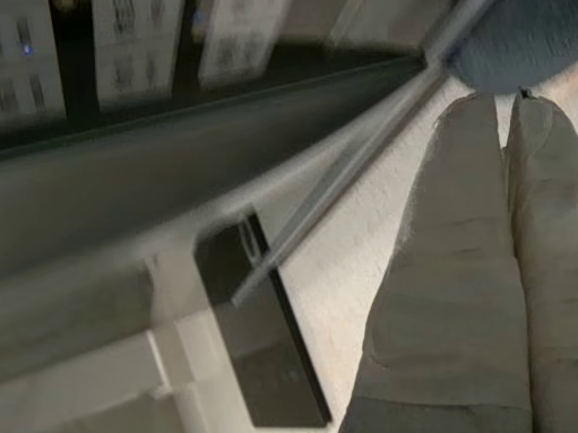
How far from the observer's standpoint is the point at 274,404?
0.661m

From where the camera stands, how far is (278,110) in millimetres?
181

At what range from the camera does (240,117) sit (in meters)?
0.178

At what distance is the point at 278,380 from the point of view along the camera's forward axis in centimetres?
60.8

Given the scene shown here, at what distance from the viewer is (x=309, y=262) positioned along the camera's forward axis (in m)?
0.424

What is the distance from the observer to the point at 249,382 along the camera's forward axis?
0.729 m
